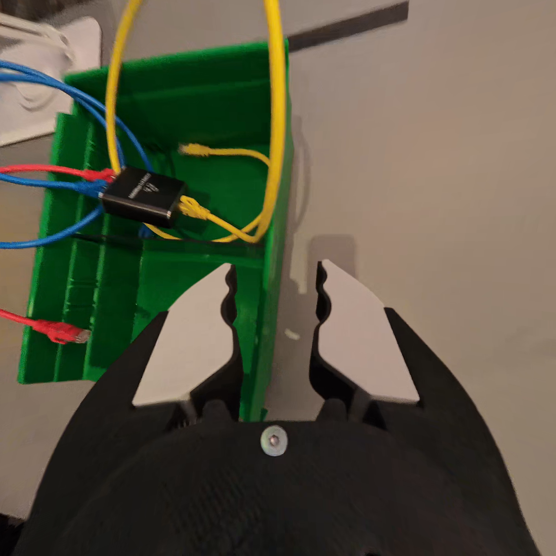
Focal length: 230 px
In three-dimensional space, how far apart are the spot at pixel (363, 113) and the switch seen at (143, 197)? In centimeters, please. approximately 23.9 cm
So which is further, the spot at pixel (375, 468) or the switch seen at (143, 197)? the switch seen at (143, 197)
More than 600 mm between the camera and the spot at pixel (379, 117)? no
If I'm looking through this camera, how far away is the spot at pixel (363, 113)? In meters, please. approximately 0.250 m
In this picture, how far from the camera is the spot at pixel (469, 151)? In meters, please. approximately 0.224 m
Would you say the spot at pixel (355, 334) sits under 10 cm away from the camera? yes
